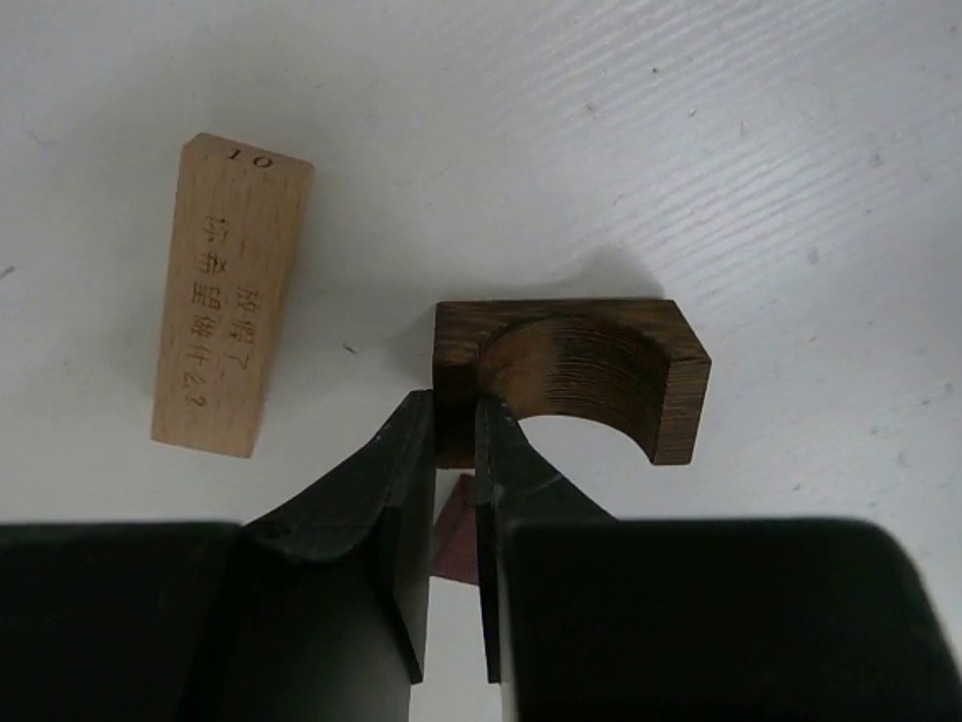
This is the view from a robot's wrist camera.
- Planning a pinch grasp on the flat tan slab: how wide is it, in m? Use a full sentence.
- The real width of the flat tan slab is roughly 0.025 m.
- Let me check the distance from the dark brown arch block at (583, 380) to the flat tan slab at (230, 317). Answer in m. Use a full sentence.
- The actual distance between the dark brown arch block and the flat tan slab is close to 0.084 m.
